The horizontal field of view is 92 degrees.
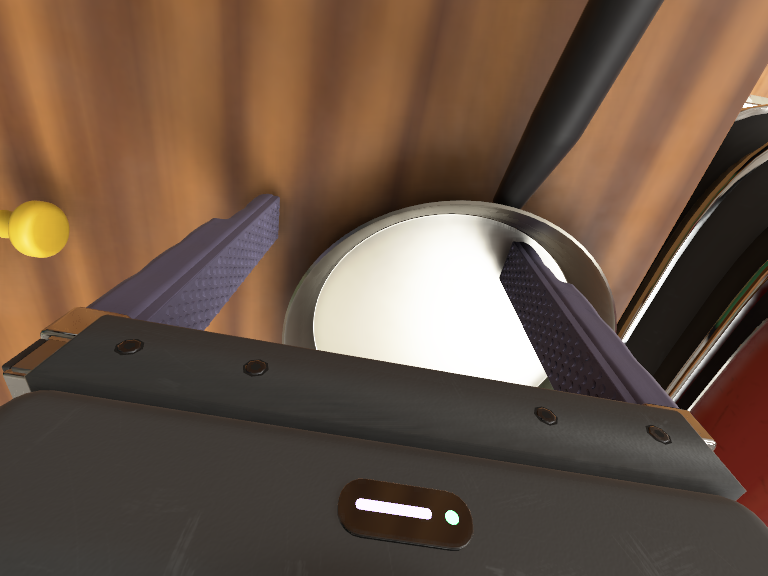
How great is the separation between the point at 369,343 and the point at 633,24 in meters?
0.193

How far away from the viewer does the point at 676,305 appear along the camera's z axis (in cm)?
41.8

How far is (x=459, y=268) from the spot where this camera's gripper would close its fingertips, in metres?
0.041

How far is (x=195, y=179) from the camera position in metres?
0.196

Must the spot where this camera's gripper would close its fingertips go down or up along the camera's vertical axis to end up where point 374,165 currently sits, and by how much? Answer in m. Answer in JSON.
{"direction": "up", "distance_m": 0.036}

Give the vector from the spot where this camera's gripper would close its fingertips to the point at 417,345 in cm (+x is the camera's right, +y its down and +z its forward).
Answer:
(1.6, 6.5, 3.4)

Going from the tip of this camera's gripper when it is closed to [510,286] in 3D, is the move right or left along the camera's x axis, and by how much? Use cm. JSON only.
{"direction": "right", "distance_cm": 6.1}

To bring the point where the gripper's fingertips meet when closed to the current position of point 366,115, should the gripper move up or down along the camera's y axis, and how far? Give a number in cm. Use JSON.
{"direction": "up", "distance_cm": 5.6}

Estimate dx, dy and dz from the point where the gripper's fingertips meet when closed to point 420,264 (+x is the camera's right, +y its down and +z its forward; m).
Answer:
(0.015, 0.014, 0.006)

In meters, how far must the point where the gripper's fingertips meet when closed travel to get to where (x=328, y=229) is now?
0.037

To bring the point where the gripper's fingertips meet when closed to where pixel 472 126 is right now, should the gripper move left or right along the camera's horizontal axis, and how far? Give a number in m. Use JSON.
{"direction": "right", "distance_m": 0.037}

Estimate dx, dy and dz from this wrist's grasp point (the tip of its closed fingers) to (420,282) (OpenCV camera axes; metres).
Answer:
(0.016, 0.024, 0.011)

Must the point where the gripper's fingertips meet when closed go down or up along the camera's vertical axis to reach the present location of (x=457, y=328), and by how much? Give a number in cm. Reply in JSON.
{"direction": "down", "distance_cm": 5.3}

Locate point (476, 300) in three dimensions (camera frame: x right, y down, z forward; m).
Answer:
(0.056, 0.008, 0.223)

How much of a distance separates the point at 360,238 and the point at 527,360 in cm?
13.9

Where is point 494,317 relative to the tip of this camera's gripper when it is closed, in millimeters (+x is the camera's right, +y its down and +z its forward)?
(63, 45, 22)

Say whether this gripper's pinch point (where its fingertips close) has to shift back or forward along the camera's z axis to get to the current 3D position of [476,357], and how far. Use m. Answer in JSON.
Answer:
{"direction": "forward", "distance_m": 0.038}

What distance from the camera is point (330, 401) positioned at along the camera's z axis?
0.223ft

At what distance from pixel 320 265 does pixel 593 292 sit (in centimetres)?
14.7

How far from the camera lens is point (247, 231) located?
0.157m
